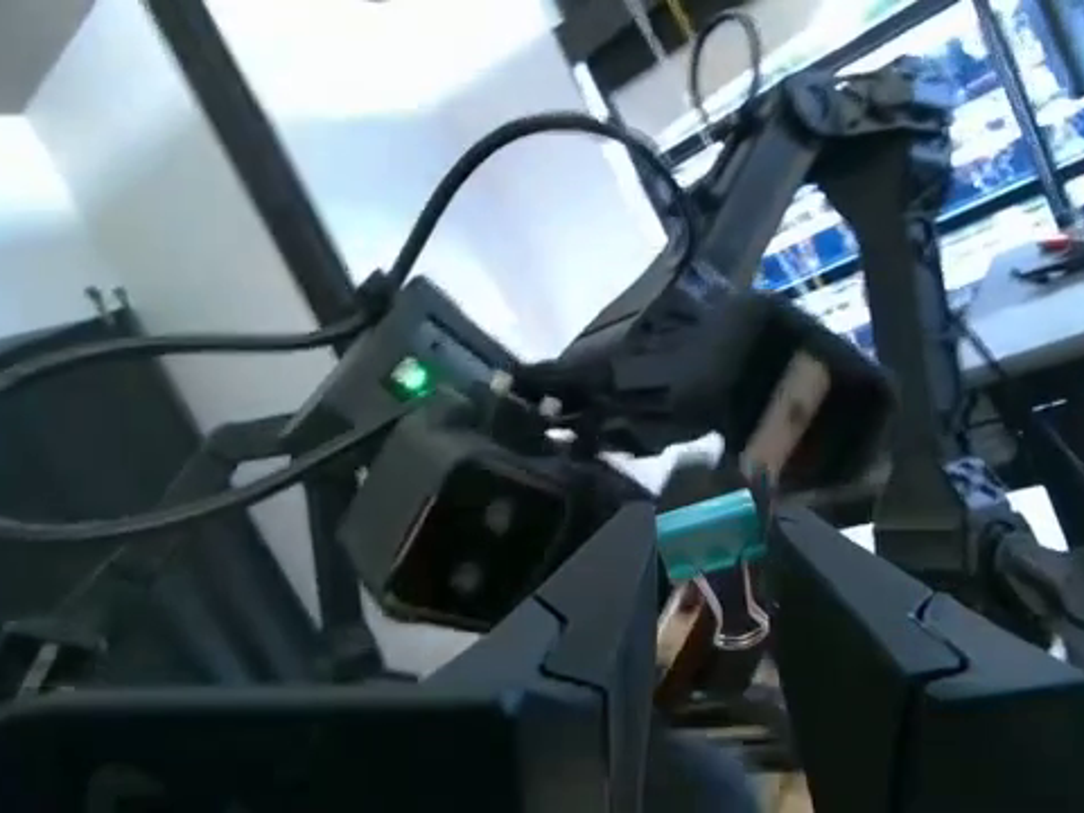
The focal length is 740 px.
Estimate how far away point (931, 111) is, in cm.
40.4
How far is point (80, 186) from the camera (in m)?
1.553
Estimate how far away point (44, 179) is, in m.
1.591
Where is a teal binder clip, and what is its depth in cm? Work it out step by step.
Pixel: (707, 531)
Endpoints: (700, 504), (719, 569)
Size in the image = sqrt((719 - 700)^2 + (569 - 504)^2) = 68 px
Actual size ≈ 1.0 cm
Depth = focal length * actual size / size in the image = 740 * 1.0 / 68 = 10.9 cm
